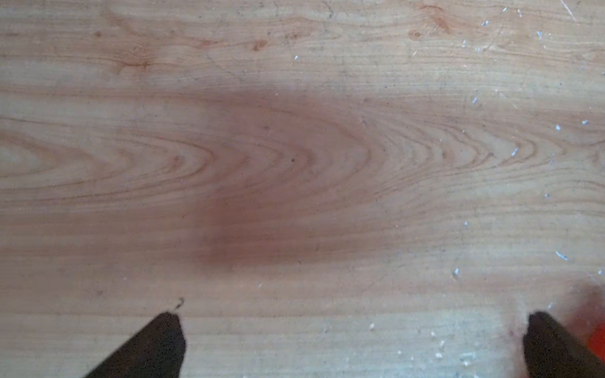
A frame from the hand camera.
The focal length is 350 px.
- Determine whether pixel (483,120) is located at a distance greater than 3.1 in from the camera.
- yes
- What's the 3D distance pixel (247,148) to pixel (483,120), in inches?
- Close to 5.5 in.
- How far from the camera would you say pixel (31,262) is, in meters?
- 0.195 m from the camera.
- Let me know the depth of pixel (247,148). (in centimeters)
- Maybe 19.7 cm.
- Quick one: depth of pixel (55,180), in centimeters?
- It's roughly 20.0 cm from the lens.
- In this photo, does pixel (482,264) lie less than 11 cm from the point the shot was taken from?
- no
